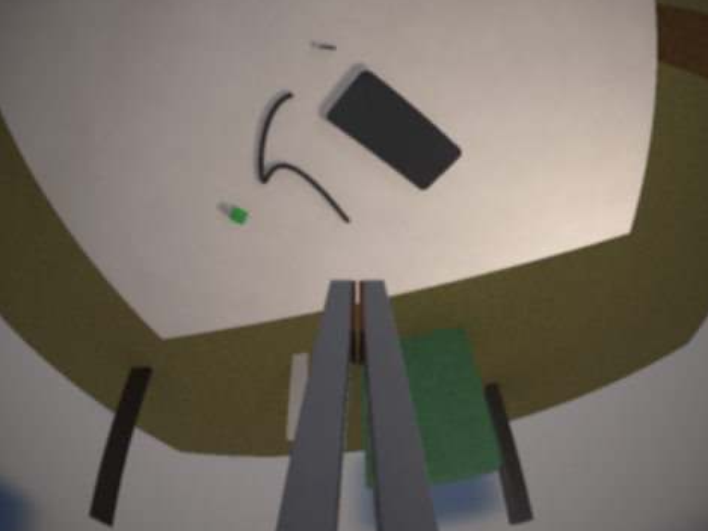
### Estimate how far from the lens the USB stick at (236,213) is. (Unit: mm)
386

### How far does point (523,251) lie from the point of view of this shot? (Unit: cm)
45.5

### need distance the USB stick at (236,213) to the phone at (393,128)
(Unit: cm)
21.7

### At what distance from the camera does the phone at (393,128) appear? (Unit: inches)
12.8

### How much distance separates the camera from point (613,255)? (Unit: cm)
174.7

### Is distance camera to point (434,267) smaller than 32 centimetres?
No.

